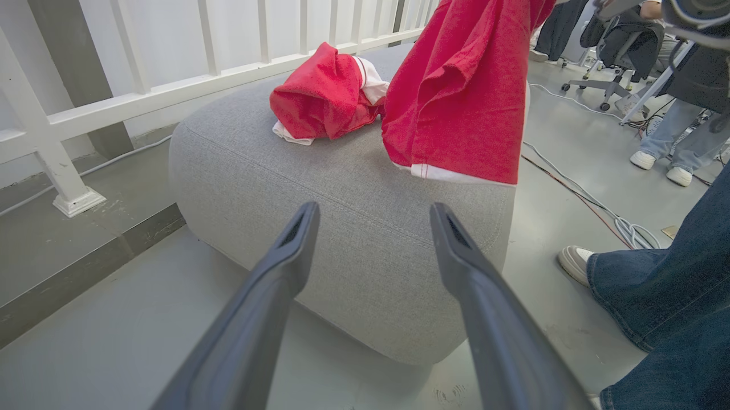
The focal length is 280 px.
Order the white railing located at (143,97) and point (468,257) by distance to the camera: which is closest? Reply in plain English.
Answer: Between point (468,257) and the white railing located at (143,97), the nearer to the camera turns out to be point (468,257).
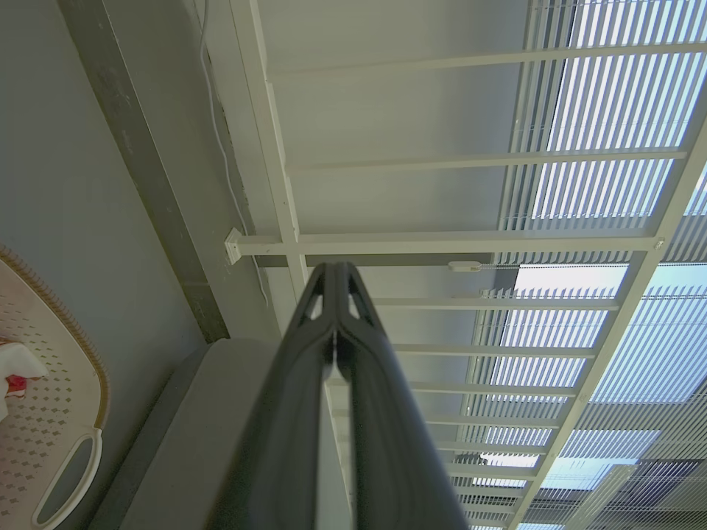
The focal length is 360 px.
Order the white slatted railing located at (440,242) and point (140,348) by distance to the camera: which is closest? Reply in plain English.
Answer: Between point (140,348) and the white slatted railing located at (440,242), the nearer to the camera turns out to be point (140,348).
